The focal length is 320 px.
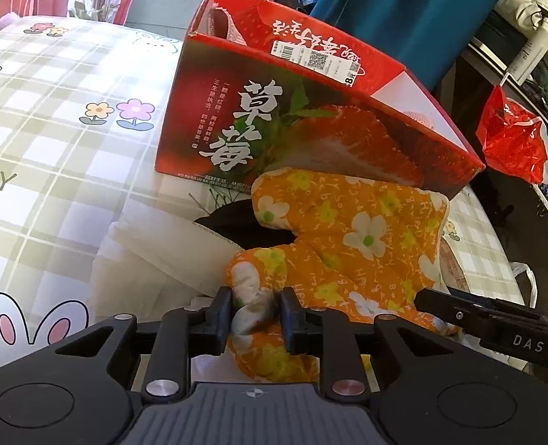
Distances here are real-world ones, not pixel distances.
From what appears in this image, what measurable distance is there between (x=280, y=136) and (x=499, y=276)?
440 millimetres

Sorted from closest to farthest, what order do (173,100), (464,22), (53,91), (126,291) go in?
(126,291), (173,100), (53,91), (464,22)

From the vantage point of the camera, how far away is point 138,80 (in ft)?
1.071

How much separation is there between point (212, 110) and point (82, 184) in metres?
0.120

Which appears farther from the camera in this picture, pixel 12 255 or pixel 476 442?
pixel 12 255

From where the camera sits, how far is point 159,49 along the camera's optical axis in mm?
396

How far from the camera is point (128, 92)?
306 mm

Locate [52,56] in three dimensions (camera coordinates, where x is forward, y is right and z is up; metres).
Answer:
(0.293, -0.284, 0.217)

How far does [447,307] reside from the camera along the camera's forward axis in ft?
0.630

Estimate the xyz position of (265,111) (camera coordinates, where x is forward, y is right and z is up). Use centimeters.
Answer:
(21.7, -0.5, 7.9)

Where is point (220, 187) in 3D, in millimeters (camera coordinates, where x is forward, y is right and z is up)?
(276, -47, 31)

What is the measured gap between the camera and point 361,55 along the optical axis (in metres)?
0.393

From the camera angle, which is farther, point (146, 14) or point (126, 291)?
point (146, 14)

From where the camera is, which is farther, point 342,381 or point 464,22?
point 464,22

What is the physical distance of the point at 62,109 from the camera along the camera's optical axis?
0.252m

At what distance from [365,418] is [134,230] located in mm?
133

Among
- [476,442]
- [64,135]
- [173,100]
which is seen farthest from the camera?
[64,135]

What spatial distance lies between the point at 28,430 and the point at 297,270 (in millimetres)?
148

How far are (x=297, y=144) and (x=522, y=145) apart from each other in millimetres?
431

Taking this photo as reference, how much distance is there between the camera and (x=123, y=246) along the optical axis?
0.473 feet

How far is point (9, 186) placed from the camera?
0.183m

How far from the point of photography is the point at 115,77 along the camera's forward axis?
1.032 ft

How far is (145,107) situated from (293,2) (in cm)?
158.1
